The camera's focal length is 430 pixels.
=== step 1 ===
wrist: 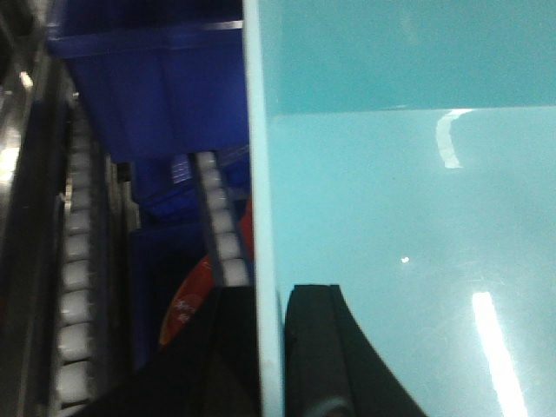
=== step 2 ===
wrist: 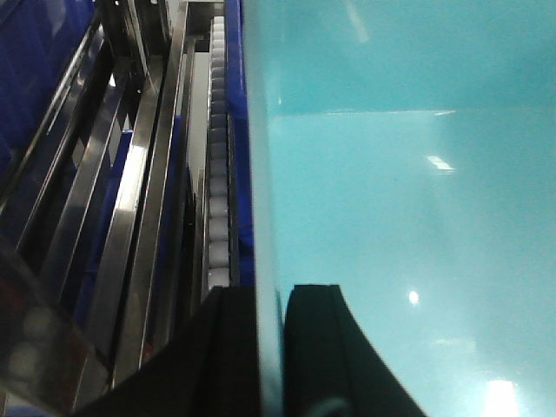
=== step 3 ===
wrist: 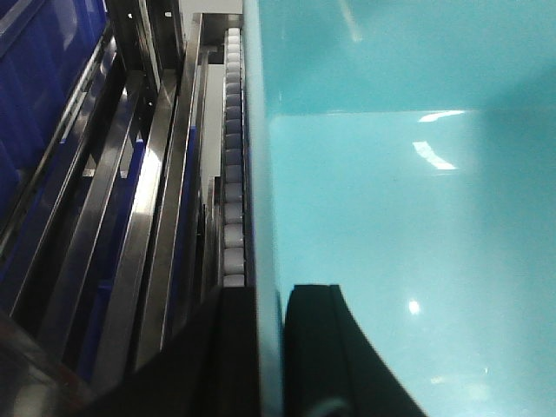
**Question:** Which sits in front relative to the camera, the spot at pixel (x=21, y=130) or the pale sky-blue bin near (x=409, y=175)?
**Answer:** The pale sky-blue bin near (x=409, y=175).

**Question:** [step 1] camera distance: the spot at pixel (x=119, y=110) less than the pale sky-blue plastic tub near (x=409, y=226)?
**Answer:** No.

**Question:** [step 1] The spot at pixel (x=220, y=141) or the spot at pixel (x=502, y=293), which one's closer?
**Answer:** The spot at pixel (x=502, y=293).

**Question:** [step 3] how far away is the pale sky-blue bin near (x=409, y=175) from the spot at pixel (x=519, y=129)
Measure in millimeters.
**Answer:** 65 millimetres.

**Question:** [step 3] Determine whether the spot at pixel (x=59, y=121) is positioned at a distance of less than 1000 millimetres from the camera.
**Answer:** Yes.

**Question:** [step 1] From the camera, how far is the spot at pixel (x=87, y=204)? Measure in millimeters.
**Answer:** 511 millimetres.

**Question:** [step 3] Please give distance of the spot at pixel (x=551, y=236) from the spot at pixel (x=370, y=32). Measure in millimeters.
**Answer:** 134 millimetres.

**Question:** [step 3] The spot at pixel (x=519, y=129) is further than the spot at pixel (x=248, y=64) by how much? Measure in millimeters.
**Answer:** 83 millimetres.

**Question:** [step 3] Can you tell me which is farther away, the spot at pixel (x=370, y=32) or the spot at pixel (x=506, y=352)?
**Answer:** The spot at pixel (x=370, y=32).

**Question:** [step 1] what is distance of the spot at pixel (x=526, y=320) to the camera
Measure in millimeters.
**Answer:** 193 millimetres.

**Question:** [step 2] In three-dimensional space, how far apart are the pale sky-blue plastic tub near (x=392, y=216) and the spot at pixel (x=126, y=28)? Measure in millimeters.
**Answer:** 693 millimetres.

